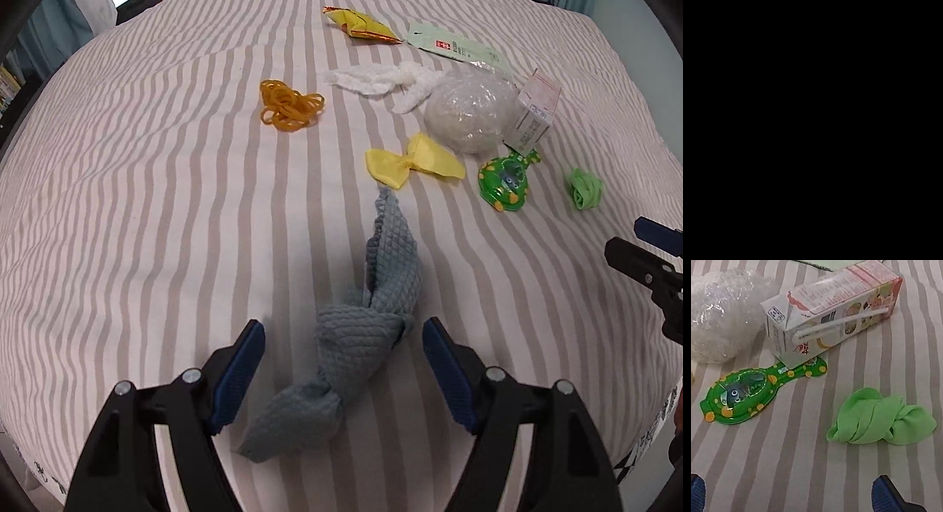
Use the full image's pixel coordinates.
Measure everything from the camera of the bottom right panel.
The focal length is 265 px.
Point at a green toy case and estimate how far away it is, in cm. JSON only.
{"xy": [754, 392], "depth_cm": 19.9}
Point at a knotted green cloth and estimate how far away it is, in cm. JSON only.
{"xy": [879, 418], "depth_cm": 16.8}
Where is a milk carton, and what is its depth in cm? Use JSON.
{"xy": [832, 315], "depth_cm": 18.2}
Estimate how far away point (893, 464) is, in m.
0.17
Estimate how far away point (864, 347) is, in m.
0.21
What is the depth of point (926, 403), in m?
0.19
